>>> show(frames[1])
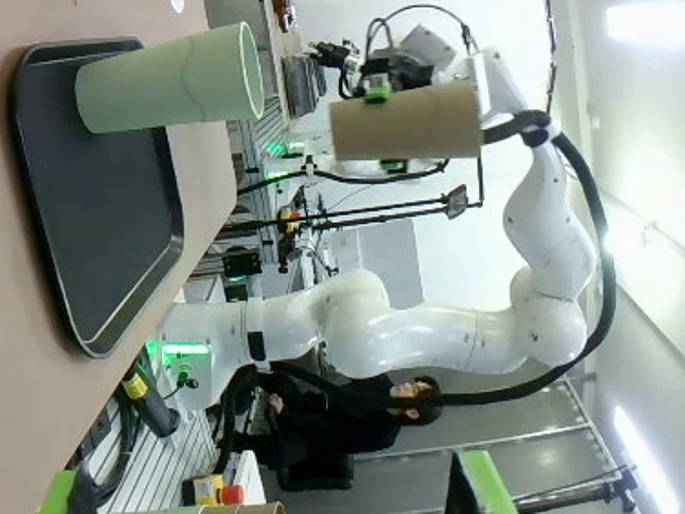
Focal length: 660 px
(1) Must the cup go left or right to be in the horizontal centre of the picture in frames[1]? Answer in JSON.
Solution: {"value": "right"}
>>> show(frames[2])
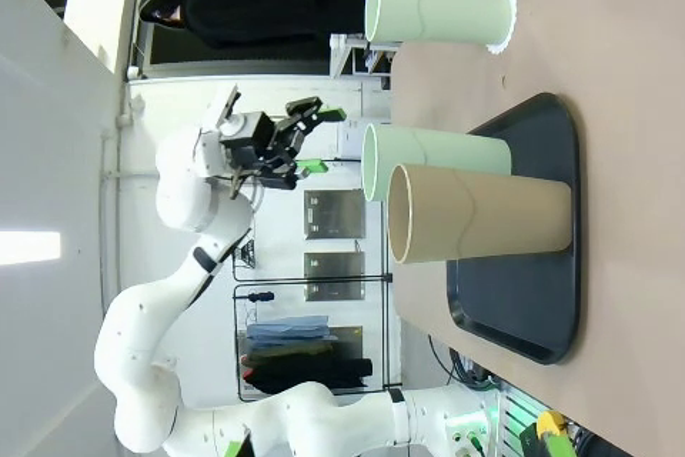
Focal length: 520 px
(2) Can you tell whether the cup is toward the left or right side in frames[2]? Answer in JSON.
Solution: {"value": "right"}
